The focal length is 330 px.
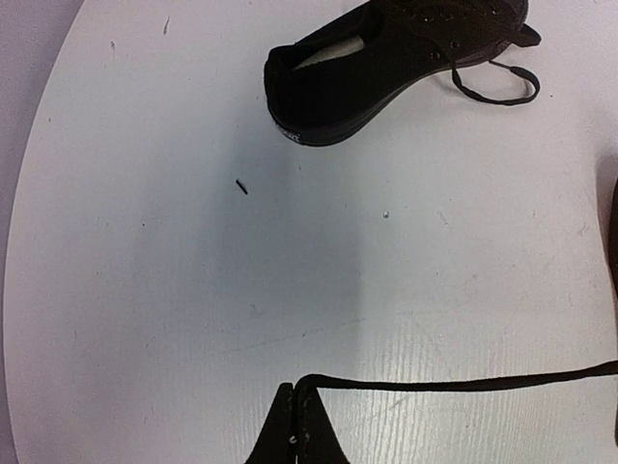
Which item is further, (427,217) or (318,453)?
(427,217)

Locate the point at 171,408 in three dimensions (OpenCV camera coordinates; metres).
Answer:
(-0.090, 0.126, 0.193)

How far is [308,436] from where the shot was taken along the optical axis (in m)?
0.06

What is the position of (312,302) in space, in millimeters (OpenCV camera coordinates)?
(7, 46, 197)

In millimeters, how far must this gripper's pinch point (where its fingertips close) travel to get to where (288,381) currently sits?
106

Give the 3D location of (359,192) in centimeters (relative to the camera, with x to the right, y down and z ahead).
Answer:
(3.8, -2.1, 20.6)

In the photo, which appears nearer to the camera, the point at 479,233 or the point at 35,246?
the point at 479,233

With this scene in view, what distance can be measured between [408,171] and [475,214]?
5.3cm

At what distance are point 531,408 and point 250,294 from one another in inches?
8.38

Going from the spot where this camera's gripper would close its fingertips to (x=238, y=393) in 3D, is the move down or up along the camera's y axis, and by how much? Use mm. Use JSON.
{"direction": "down", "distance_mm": 56}

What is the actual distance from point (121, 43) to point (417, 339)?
0.36 m

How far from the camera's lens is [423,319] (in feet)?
0.61

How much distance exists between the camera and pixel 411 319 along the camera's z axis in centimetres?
18.8

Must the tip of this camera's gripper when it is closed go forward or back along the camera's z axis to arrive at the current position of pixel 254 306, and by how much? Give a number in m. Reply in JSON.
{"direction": "forward", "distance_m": 0.106}

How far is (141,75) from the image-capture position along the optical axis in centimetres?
24.7

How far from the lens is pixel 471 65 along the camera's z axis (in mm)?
212

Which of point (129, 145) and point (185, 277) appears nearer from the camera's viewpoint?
point (185, 277)

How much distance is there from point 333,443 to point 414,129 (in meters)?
0.20

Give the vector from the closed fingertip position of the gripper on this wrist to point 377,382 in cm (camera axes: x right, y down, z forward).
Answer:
(4.7, 4.4, 9.0)

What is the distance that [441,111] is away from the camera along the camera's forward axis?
211 millimetres

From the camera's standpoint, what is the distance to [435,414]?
17.5 cm

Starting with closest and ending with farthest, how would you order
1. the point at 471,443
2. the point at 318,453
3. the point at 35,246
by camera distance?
the point at 318,453 → the point at 471,443 → the point at 35,246

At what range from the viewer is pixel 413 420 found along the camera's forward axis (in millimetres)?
176

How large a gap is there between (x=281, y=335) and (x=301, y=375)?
28 millimetres

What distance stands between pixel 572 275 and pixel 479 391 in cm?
10.7

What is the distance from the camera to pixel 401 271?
19.5 cm

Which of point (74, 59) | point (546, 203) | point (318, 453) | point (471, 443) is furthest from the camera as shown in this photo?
point (74, 59)
